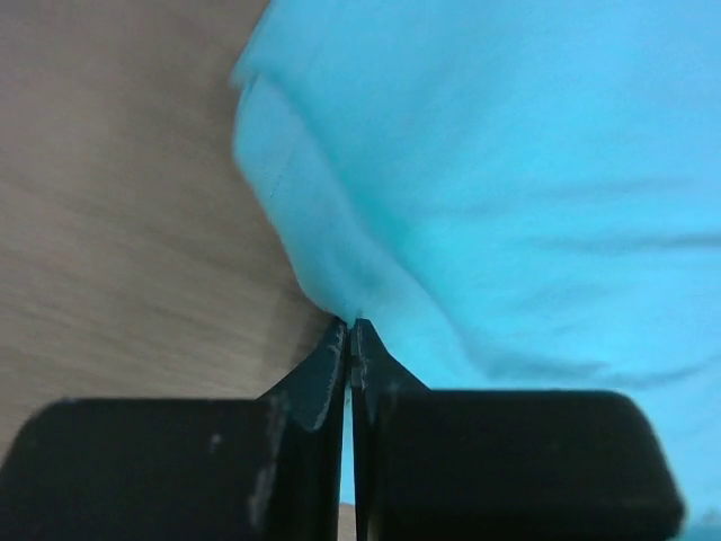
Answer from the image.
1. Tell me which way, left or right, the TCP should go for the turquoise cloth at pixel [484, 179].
Right.
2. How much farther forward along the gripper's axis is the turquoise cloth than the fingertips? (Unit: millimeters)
Approximately 59 millimetres.
